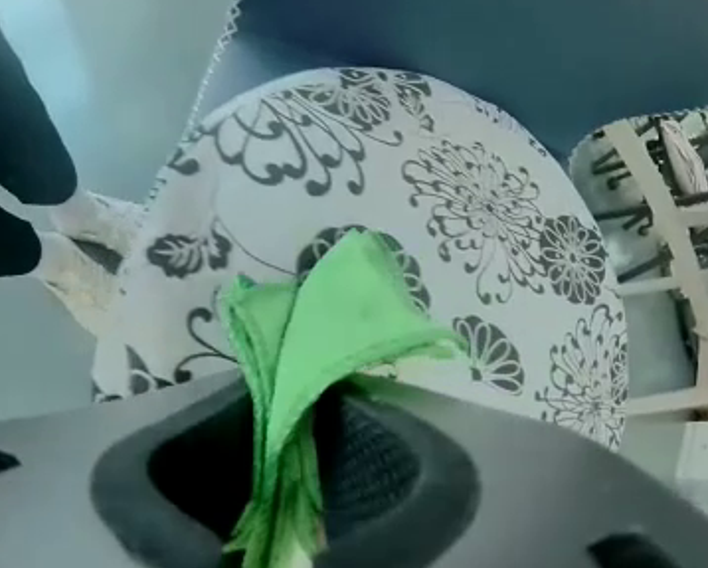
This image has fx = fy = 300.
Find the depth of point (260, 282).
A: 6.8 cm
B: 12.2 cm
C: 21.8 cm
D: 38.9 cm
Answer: B: 12.2 cm
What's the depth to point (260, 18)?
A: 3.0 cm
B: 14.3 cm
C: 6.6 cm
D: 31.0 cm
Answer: B: 14.3 cm
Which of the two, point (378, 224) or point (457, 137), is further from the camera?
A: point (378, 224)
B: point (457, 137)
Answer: B: point (457, 137)
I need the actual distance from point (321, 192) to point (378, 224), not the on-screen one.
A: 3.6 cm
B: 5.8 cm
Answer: A: 3.6 cm
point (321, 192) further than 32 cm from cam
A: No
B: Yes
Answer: A: No
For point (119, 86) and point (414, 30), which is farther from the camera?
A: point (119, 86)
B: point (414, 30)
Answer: A: point (119, 86)
